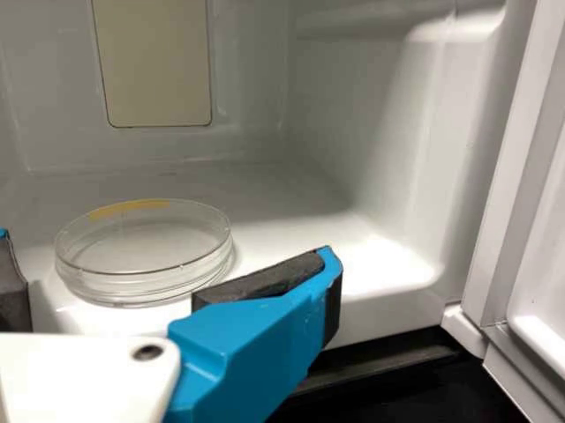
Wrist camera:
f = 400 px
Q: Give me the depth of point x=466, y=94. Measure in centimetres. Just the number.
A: 20.2
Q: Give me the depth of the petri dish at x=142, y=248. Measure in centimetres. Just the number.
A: 25.3
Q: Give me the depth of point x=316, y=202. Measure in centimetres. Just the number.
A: 35.2
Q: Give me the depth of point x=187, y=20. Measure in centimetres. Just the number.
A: 40.6
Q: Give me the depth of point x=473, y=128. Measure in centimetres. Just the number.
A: 20.1
